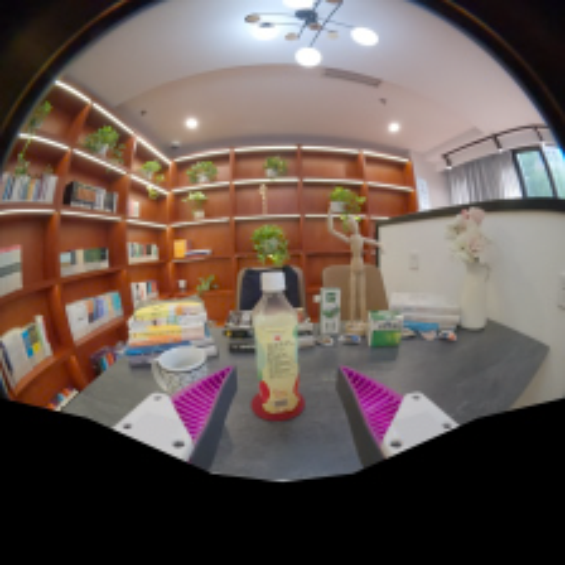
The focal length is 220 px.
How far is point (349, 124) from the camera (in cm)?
198.0
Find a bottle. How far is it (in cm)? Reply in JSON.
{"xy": [276, 321], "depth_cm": 26.5}
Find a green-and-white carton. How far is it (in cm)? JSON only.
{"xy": [384, 326], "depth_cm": 49.4}
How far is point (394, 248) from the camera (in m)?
1.286
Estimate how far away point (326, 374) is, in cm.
40.9
